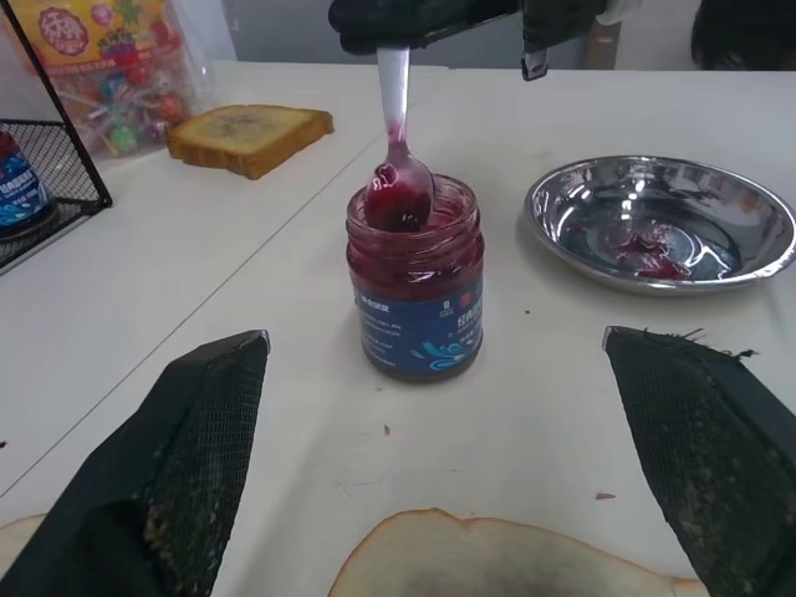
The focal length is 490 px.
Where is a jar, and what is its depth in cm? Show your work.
Pixel: (418, 280)
Edges: (355, 288), (482, 271)
Size in the image = √((482 − 355)² + (288 − 271)²) = 128 px
Actual size ≈ 5.1 cm
Depth = focal length × actual size ÷ size in the image = 490 × 5.1 ÷ 128 = 19.5 cm
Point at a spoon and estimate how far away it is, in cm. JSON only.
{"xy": [399, 192], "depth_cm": 18.3}
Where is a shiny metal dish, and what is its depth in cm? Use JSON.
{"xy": [648, 224], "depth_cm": 29.5}
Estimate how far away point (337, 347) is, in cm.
24.9
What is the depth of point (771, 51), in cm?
77.1
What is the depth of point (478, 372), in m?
0.227
